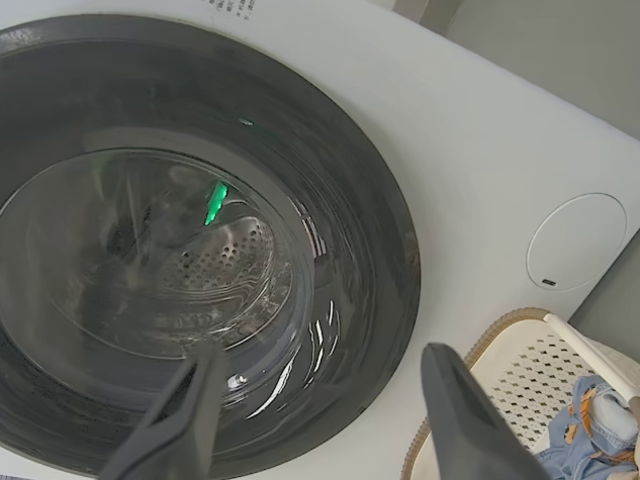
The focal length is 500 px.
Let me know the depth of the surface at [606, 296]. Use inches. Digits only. 21.5
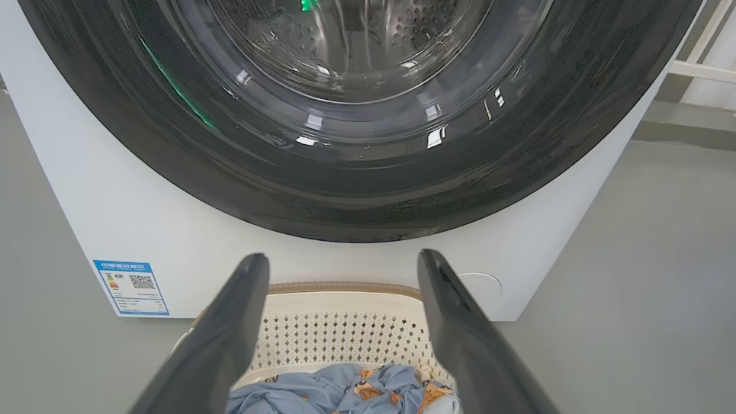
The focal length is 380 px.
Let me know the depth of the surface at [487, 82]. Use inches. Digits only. 13.2
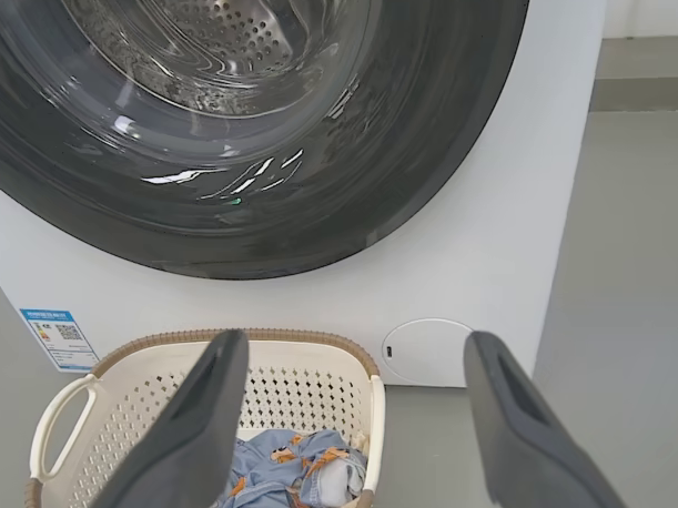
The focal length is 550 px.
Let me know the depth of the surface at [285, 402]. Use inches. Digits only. 22.6
